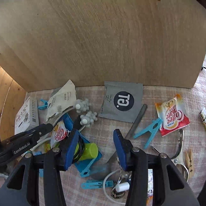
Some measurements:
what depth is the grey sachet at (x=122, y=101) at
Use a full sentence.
The grey sachet at (x=122, y=101) appears at a camera distance of 16.4 centimetres.
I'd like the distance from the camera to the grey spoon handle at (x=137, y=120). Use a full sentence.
The estimated depth of the grey spoon handle at (x=137, y=120) from the camera is 14.7 centimetres.
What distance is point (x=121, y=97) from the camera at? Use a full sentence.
The depth of point (x=121, y=97) is 16.6 centimetres.
